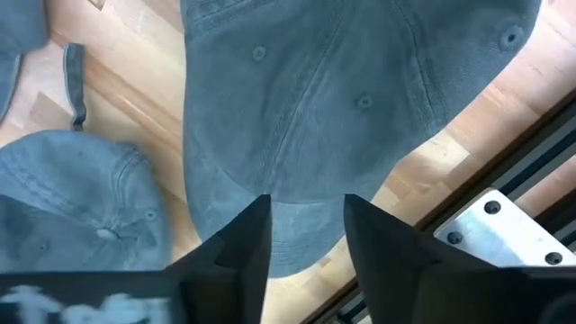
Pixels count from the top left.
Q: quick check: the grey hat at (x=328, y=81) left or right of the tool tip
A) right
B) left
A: A)
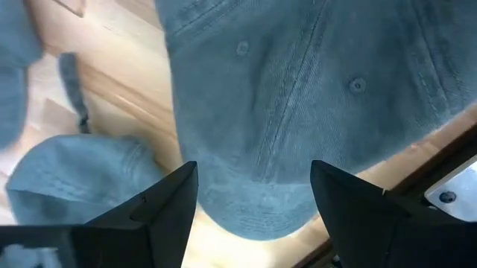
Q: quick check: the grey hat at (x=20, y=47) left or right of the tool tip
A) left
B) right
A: A)
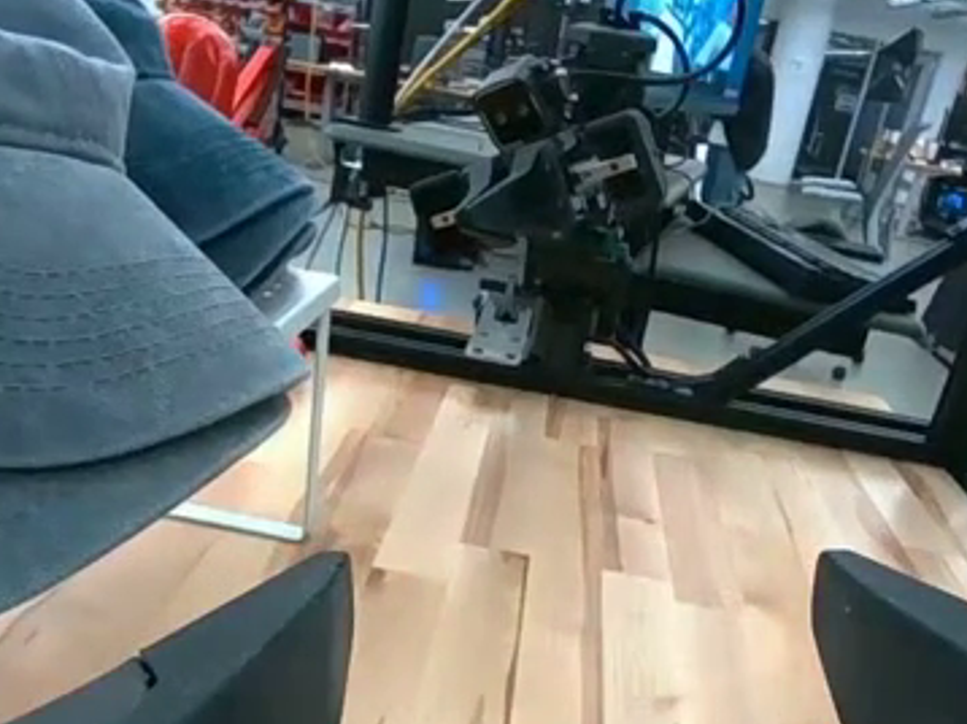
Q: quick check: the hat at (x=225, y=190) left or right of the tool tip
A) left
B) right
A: A)
